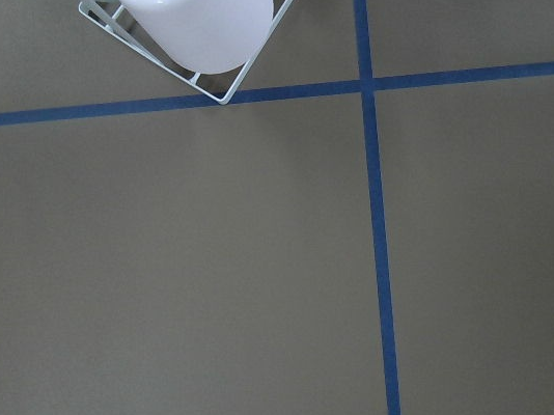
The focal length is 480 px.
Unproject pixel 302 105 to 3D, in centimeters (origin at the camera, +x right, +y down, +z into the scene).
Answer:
(2.0, -8.0, 37.5)

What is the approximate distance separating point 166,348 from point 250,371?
2.74 inches

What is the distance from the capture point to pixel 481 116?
1.204 feet

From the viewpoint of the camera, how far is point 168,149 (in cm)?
38.3

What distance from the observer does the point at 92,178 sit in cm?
38.7

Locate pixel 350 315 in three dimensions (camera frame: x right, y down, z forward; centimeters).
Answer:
(5.7, 8.5, 37.9)

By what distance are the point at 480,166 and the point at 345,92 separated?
118mm

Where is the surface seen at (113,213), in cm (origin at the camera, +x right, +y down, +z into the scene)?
(-13.0, 0.4, 38.7)

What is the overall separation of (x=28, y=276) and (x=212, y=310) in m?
0.151

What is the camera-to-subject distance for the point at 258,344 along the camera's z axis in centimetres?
38.4

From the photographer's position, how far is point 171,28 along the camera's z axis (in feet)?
0.774

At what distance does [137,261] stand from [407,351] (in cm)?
22.4

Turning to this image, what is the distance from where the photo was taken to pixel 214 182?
0.381 meters

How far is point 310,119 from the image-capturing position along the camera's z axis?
0.375 m

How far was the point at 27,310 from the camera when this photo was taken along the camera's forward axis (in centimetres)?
39.4

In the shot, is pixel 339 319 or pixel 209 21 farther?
pixel 339 319

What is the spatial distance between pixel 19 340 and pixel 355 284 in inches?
10.80

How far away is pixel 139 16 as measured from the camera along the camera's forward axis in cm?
22.8

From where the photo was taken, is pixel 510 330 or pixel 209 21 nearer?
pixel 209 21

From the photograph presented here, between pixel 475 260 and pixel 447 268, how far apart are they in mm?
22
